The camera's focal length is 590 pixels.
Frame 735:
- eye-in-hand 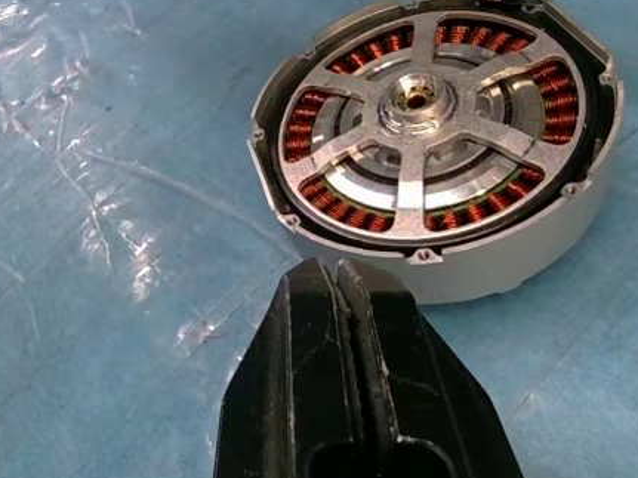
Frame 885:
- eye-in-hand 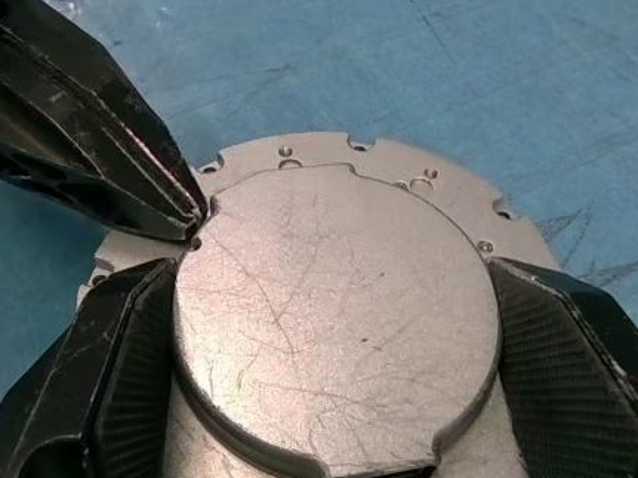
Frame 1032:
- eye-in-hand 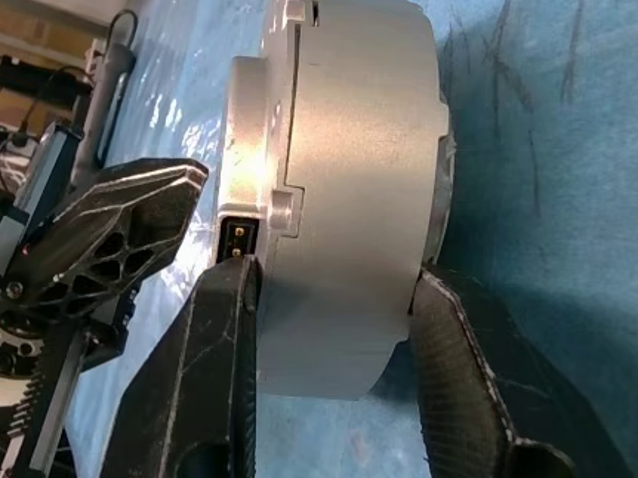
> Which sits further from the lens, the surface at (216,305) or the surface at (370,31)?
surface at (370,31)
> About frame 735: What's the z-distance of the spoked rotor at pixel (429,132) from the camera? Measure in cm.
14.7
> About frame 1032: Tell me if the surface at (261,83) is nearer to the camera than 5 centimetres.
No.
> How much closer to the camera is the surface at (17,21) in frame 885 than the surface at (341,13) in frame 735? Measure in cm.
13.1
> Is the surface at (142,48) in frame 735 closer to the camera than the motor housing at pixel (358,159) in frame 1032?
No.
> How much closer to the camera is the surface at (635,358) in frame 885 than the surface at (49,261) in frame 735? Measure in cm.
12.9
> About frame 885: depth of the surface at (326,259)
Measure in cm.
9.7
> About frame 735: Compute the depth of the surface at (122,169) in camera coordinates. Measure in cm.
22.1
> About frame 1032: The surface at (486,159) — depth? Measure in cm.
12.3
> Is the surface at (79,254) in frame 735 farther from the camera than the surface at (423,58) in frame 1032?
Yes.
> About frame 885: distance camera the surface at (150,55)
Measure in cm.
20.0
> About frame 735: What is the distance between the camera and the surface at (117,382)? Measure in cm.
16.7
